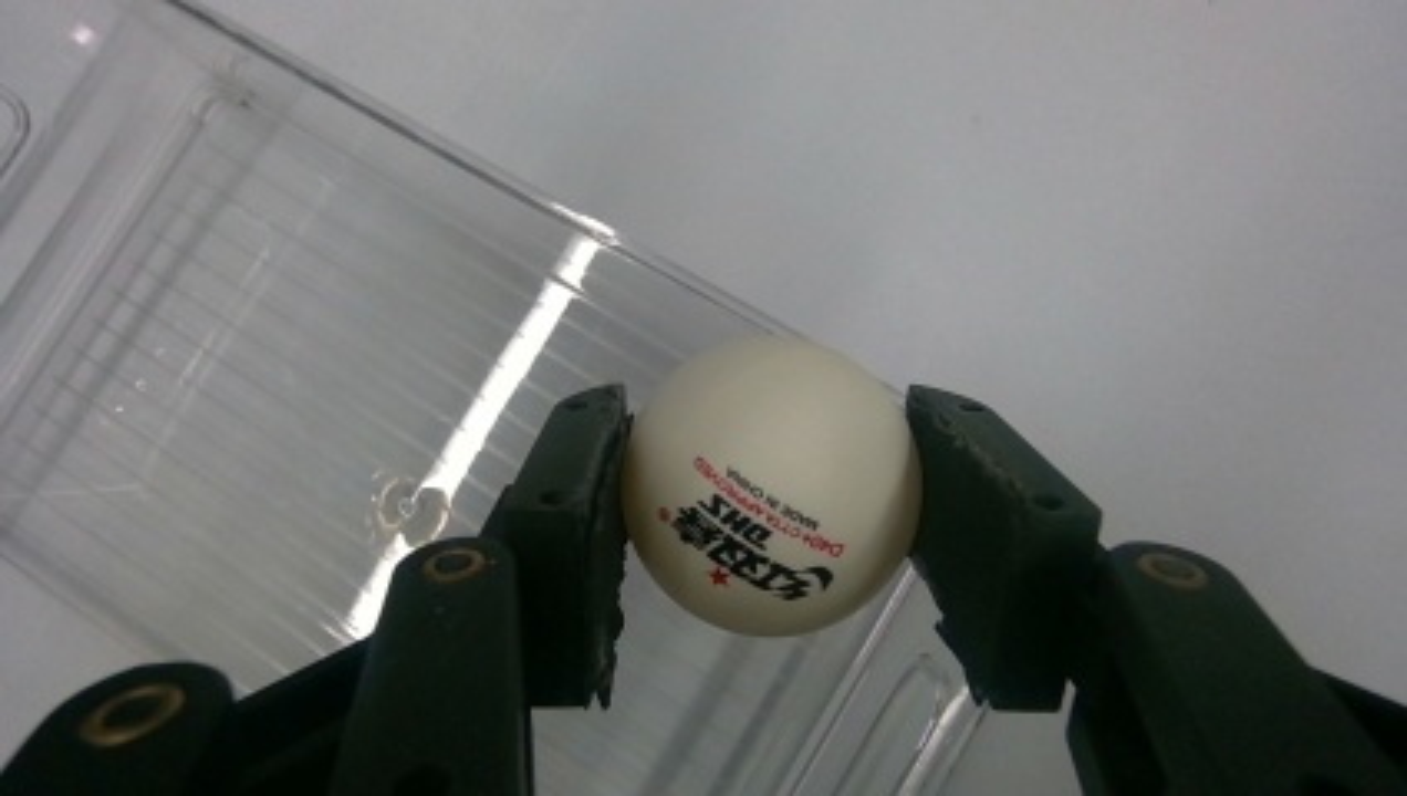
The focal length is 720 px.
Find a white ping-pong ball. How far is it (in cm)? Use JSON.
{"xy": [771, 485], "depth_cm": 8.1}
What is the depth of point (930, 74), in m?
0.208
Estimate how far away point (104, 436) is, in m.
0.217
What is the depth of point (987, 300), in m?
0.201
